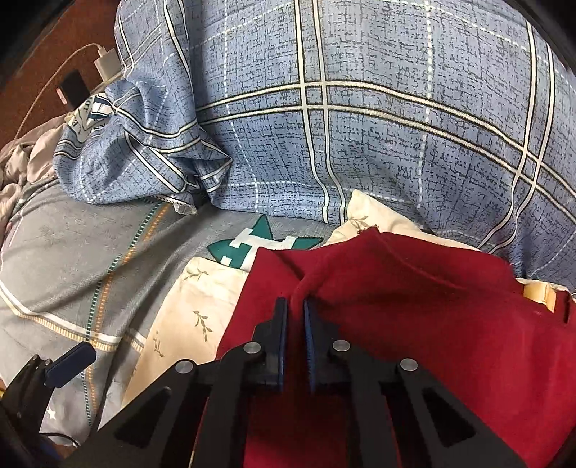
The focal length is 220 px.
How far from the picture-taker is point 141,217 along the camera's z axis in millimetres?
180

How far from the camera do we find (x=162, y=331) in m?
0.157

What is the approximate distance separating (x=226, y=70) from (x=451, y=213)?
0.661ft

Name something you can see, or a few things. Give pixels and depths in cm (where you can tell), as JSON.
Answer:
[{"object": "dark red garment", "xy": [414, 316], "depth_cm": 10.5}, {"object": "white charger", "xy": [106, 63]}]

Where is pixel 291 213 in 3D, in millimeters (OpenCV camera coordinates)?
(-1, -30, 204)

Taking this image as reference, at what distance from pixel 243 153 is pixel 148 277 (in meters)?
0.152

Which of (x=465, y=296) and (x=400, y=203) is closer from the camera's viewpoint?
(x=465, y=296)

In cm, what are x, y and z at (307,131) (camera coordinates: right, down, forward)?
(1.0, -7.8, 13.6)

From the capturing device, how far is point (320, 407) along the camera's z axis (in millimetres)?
82

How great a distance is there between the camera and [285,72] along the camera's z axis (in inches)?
4.45

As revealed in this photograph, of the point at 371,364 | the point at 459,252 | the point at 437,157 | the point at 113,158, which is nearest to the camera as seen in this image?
the point at 371,364

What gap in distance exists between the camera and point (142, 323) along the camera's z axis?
17.2 cm

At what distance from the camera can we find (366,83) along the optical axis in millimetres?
94

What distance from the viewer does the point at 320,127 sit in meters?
0.129

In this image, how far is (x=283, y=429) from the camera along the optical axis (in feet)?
0.255

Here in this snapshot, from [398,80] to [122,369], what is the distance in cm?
31.8

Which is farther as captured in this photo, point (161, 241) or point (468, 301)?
point (161, 241)

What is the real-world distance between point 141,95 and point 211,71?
8.1 centimetres
